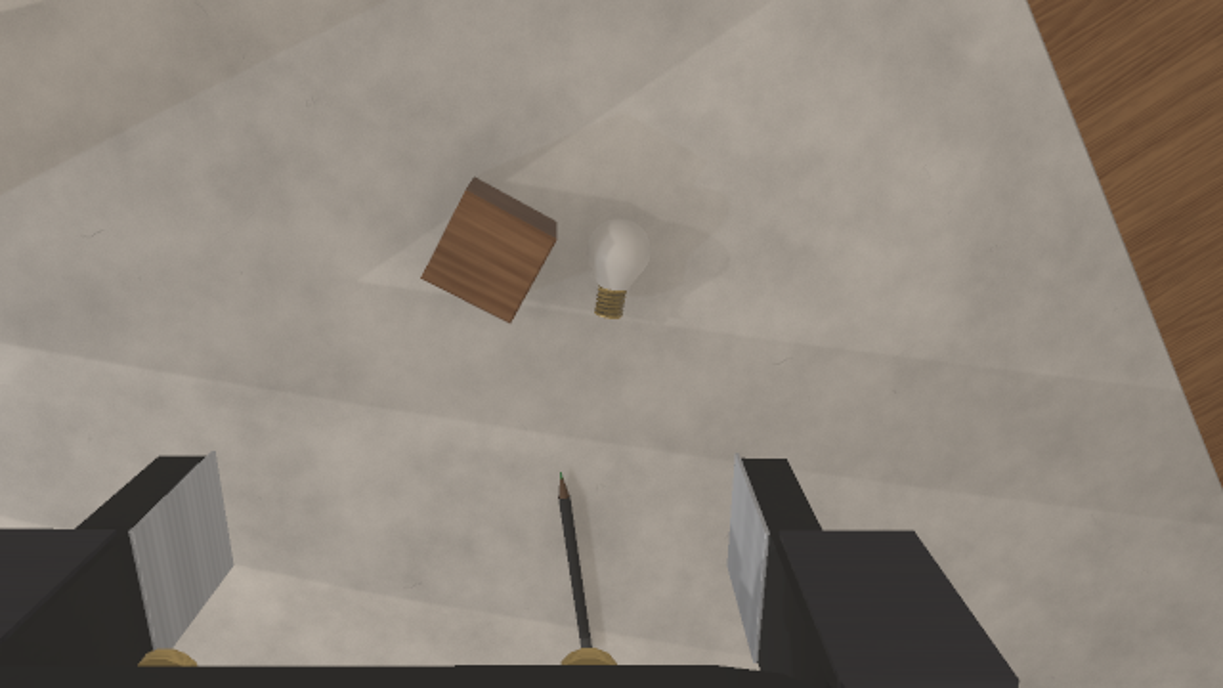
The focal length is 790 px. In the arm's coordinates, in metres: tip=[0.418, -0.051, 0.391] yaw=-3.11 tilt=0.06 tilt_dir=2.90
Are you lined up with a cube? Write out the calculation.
Cube: at (492, 251)
Going straight down, the gripper lands at: (530, 186)
Error right in the picture ≈ -0.018 m
Error up in the picture ≈ -0.025 m
Picture right, in the arm's axes = (cos(yaw), sin(yaw)) = (cos(-3.11), sin(-3.11)) = (-1.000, -0.032)
Picture up, in the arm's axes = (-sin(yaw), cos(yaw)) = (0.032, -1.000)
Move = error right × picture right + error up × picture up = -0.018 × (-1.000, -0.032) + (-0.025) × (0.032, -1.000) = (0.017, 0.026) m
Target = tip + move = (0.418, -0.051) + (0.017, 0.026) = (0.435, -0.025) m
Distance to move = √(0.017² + 0.026²) = 0.031 m
Lined up (within 0.02 m)? 0.031 ≥ 0.02, so no
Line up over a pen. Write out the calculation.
Pen: at (574, 564)
Going straight down, the gripper lands at: (530, 186)
Error right in the picture ≈ 0.024 m
Error up in the picture ≈ -0.246 m
Picture right, in the arm's axes = (cos(yaw), sin(yaw)) = (cos(-3.11), sin(-3.11)) = (-1.000, -0.032)
Picture up, in the arm's axes = (-sin(yaw), cos(yaw)) = (0.032, -1.000)
Move = error right × picture right + error up × picture up = 0.024 × (-1.000, -0.032) + (-0.246) × (0.032, -1.000) = (-0.032, 0.245) m
Target = tip + move = (0.418, -0.051) + (-0.032, 0.245) = (0.386, 0.194) m
Distance to move = √((-0.032)² + 0.245²) = 0.247 m
Lined up before the move (within 0.02 m)? 0.247 ≥ 0.02, so no
